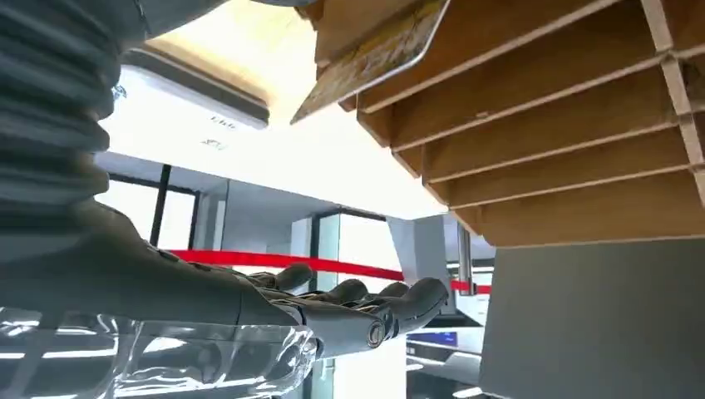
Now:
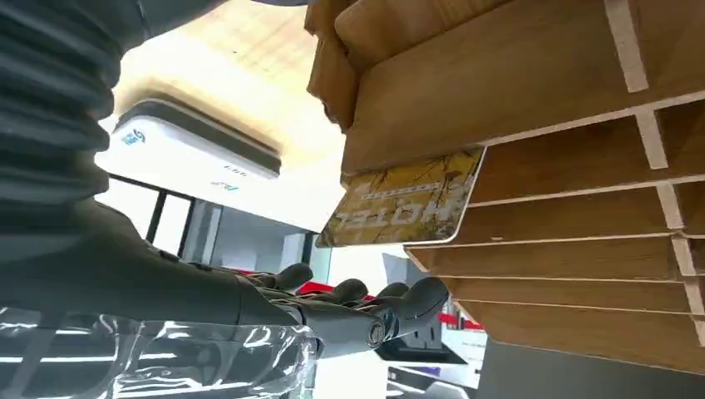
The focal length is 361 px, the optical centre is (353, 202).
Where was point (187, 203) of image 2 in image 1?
[191, 198]
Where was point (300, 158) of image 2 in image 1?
[287, 105]
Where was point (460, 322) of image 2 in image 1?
[472, 287]
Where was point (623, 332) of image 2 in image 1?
[623, 212]
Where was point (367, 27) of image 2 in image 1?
out of view
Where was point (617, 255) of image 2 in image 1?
[608, 113]
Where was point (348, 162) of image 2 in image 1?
[321, 52]
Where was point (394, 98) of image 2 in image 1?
out of view
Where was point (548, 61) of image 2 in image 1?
out of view
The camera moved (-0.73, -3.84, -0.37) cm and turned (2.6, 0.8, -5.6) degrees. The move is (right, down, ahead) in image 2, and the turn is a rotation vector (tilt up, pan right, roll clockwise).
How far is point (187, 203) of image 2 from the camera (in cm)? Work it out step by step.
In image 1: (191, 198)
Lens distortion: small
Corrected for the turn = (191, 198) rotated by (-2.6, -0.8, 5.6) degrees = (185, 198)
Disparity in y = 198 - 203 = -5 px, too small to triangulate
Depth ~ 326.7 cm
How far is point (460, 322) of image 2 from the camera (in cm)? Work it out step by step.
In image 1: (472, 287)
Lens distortion: small
Corrected for the turn = (472, 287) rotated by (-2.6, -0.8, 5.6) degrees = (458, 315)
Disparity in y = 315 - 322 = -7 px, too small to triangulate
Depth ~ 201.7 cm
